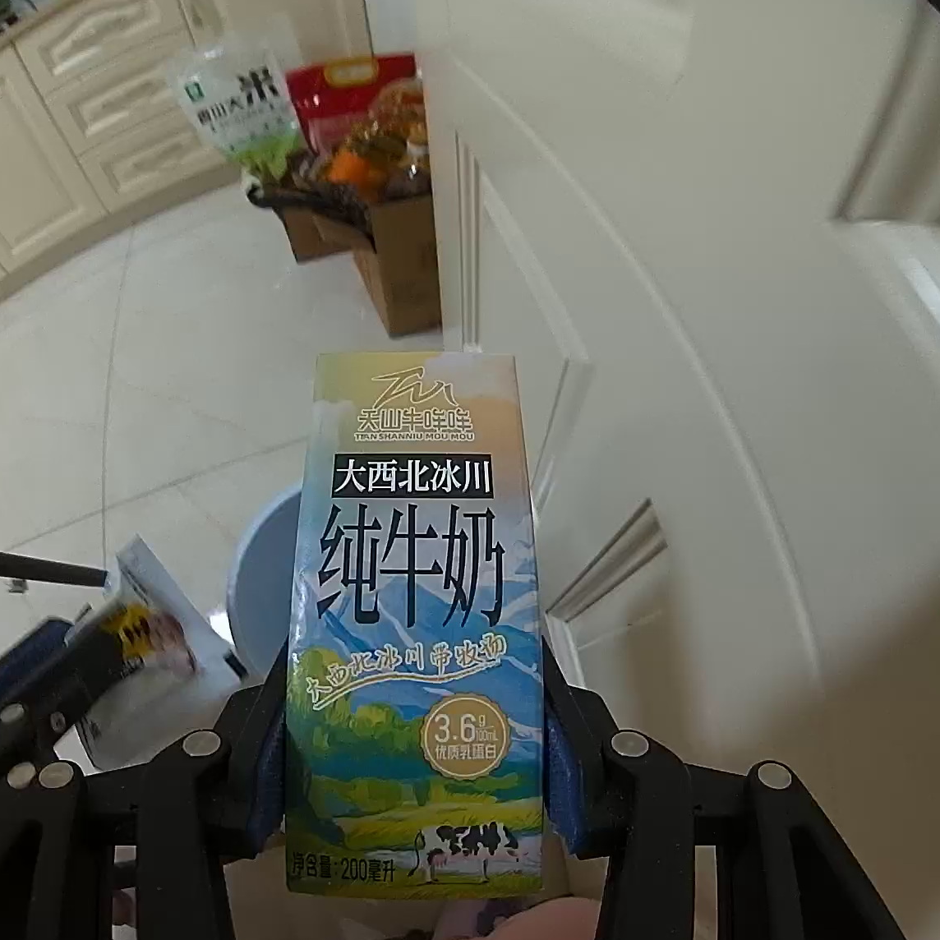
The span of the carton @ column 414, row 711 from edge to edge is 5 centimetres.
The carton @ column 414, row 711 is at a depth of 9 centimetres.
